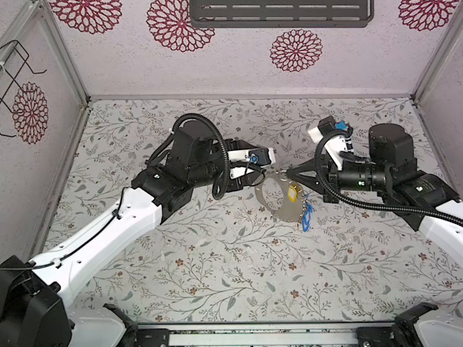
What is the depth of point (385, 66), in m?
1.19
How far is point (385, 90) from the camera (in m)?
1.27
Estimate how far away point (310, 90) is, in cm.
127.6
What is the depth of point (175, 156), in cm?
59.2
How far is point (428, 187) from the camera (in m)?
0.55
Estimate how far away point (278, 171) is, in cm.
71.0
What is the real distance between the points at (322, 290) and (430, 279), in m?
0.27
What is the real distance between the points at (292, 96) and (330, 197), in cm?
68.9
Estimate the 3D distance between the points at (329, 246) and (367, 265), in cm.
9.7
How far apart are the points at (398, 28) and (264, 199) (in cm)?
69.5
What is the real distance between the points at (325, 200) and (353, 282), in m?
0.34
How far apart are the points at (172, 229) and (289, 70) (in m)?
0.65
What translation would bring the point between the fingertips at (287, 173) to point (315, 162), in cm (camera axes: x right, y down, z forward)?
4.7, -2.6, -3.7
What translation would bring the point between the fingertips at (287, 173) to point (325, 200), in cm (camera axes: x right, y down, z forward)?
6.0, 4.1, -5.9
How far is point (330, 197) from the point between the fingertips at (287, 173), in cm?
10.2
